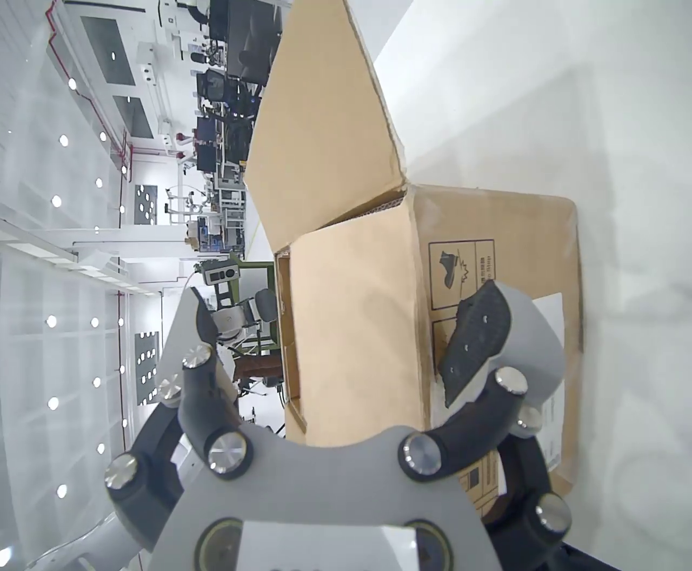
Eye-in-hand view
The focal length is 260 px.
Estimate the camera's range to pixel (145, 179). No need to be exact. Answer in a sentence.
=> The distance between the lens and pixel (145, 179) is 5.8 m.
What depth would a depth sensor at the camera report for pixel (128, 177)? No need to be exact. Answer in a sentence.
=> The z-distance from the camera to pixel (128, 177) is 5.8 m.
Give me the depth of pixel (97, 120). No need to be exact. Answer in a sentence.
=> Judging by eye, pixel (97, 120) is 5.2 m from the camera.
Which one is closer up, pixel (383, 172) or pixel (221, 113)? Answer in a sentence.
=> Of pixel (383, 172) and pixel (221, 113), the one in front from the camera's view is pixel (383, 172).
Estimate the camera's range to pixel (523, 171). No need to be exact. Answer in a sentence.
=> The camera is separated from pixel (523, 171) by 0.2 m.
